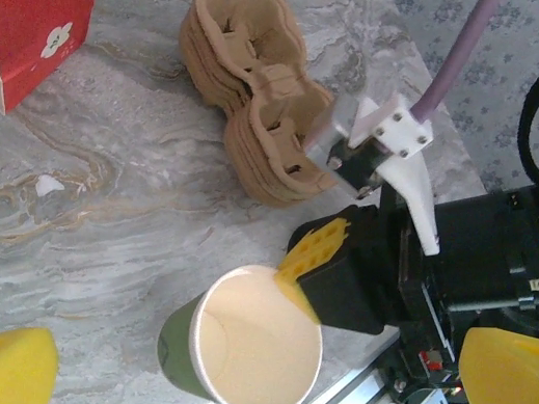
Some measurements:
L/R of the red-and-white printed paper bag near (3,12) w.r.t. gripper = left
gripper approach distance the red-and-white printed paper bag = 8 inches
